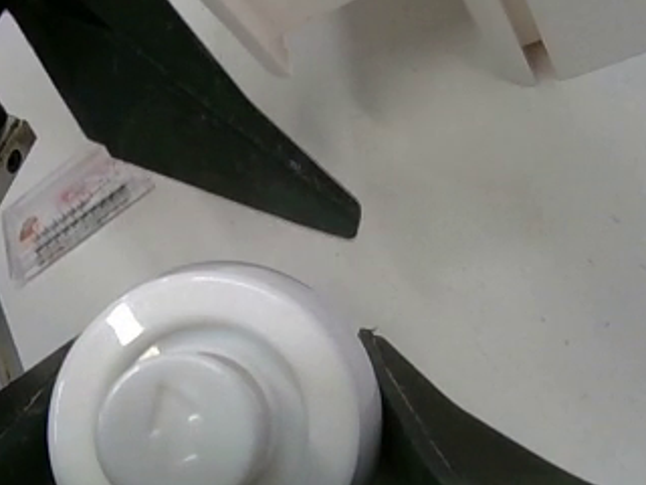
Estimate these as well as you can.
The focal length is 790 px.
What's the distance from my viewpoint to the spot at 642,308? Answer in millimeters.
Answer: Its depth is about 322 millimeters.
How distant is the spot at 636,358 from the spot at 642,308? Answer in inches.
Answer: About 0.8 inches apart.
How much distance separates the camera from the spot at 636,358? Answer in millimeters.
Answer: The camera is 314 millimeters from the spot at 636,358.
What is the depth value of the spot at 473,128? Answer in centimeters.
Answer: Looks like 39.9 centimeters.
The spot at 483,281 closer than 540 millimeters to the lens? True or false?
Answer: true
